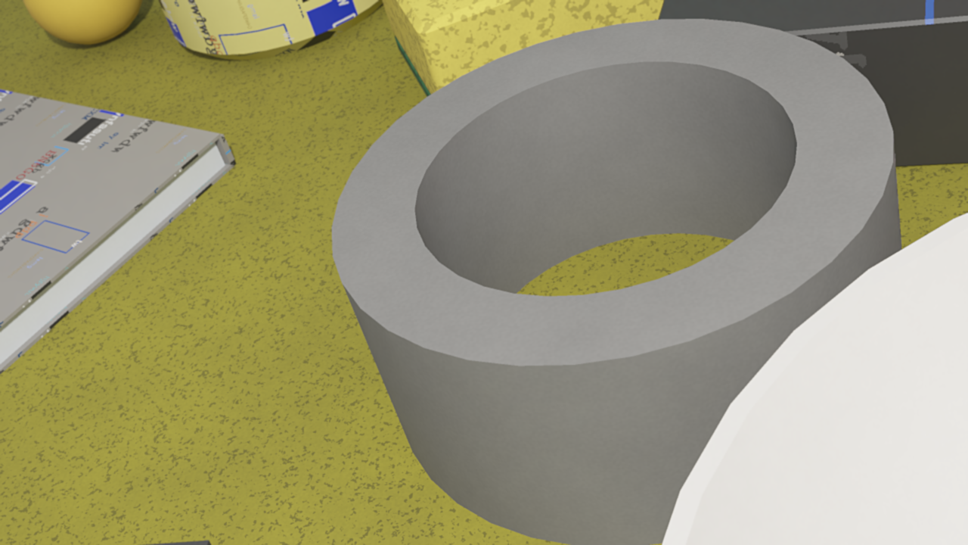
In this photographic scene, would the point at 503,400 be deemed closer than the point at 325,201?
Yes

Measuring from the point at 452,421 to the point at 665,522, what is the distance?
0.043 metres

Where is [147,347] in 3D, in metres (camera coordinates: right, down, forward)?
(-0.085, 0.019, 0.337)

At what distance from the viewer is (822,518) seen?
0.193 m

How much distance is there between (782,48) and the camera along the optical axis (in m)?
0.279

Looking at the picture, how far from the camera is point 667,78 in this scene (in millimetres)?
289

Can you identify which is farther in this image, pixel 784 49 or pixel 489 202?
pixel 489 202

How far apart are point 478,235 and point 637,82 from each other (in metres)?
0.049

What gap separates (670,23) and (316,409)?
118mm

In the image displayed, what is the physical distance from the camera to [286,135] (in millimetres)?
401

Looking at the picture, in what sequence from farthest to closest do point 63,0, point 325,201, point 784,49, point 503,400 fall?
point 63,0, point 325,201, point 784,49, point 503,400

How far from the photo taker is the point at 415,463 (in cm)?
28.1

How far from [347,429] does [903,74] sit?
0.483 feet

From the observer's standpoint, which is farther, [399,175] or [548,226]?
[548,226]

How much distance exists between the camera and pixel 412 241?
0.851 ft

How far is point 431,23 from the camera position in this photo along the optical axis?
35.3 centimetres

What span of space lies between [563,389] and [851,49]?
122 millimetres

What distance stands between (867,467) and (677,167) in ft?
0.389

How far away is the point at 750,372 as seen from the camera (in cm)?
22.6

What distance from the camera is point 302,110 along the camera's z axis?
410 millimetres

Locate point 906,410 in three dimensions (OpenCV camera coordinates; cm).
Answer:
(6.4, 2.1, 20.3)

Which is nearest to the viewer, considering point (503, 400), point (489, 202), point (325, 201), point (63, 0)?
point (503, 400)

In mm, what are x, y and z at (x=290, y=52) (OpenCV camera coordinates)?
(-64, -73, 441)
